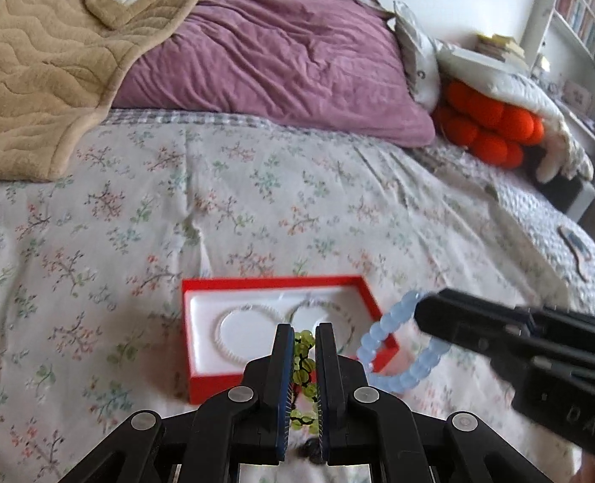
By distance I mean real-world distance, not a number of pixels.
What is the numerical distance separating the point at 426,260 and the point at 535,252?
25.5 centimetres

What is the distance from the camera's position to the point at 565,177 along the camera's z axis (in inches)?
29.49

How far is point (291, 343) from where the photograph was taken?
106 mm

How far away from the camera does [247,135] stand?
0.509 m

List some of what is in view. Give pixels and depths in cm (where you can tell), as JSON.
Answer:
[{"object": "bedspread", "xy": [266, 199], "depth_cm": 43.7}, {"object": "beige blanket", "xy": [32, 68]}, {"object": "light blue bead bracelet", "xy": [377, 340]}, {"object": "green bead bracelet", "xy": [302, 346]}, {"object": "orange cushion", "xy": [488, 123], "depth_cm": 75.8}, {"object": "purple pillow", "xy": [275, 51], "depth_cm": 61.6}]

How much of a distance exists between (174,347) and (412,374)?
0.682 feet

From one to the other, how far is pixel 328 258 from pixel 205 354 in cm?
21.4

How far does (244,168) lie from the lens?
1.463 feet

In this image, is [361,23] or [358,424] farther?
[361,23]

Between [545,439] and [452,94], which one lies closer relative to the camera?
[545,439]

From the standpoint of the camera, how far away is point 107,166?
37.8 cm

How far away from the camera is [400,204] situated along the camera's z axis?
0.516m

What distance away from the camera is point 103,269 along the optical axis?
0.289 metres

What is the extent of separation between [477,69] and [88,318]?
101.6 cm

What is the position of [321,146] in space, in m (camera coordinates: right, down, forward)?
(0.044, -0.176, 0.559)

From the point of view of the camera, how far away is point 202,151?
444mm

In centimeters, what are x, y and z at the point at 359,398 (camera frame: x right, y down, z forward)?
(1.6, 4.2, 7.5)
